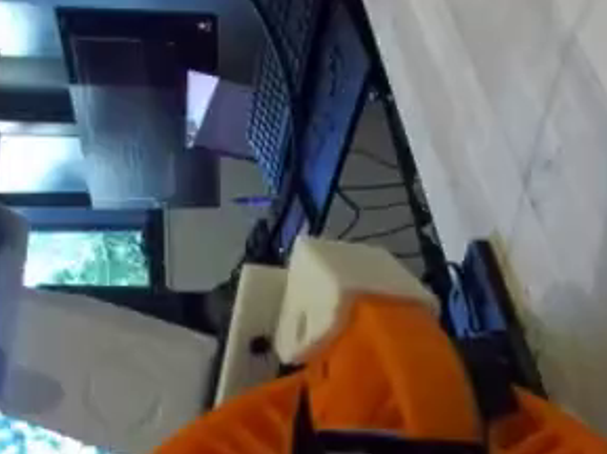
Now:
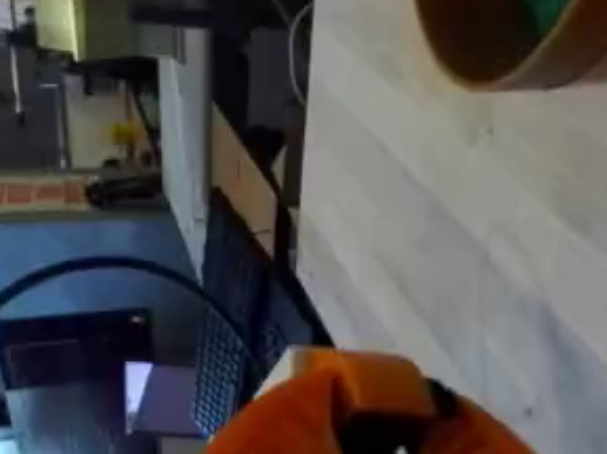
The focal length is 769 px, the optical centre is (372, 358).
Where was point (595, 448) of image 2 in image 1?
[597, 205]
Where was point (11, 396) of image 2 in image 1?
[75, 91]
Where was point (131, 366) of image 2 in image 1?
[193, 77]
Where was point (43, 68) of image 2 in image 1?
out of view
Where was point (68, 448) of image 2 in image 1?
[130, 154]
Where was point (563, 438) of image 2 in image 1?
[573, 192]
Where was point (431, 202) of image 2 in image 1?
out of view
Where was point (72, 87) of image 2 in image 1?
out of view
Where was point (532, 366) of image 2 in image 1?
[560, 116]
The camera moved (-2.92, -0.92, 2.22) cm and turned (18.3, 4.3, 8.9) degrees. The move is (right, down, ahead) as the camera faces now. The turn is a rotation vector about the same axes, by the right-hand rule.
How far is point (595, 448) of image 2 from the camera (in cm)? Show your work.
In image 1: (597, 205)
Lens distortion: small
With the camera's turn undone = (597, 205) rotated by (-18.3, -4.3, -8.9) degrees = (525, 425)
Shift in x = 525 - 595 = -70 px
Pixels from centre = 525 - 372 = 153 px
Depth = (focal length × move right - pixels from centre × move ahead) / shift = (769 × (-2.92) - 153 × 2.22) / (-70) = (-2245.48 - 339.66) / (-70) = -2585.14 / (-70) = 36.9 cm
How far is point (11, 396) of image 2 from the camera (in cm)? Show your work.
In image 1: (75, 91)
Lens distortion: small
With the camera's turn undone = (75, 91) rotated by (-18.3, -4.3, -8.9) degrees = (4, 393)
Shift in x = 4 - 11 = -7 px, too small to triangulate
Depth ≈ 186.6 cm
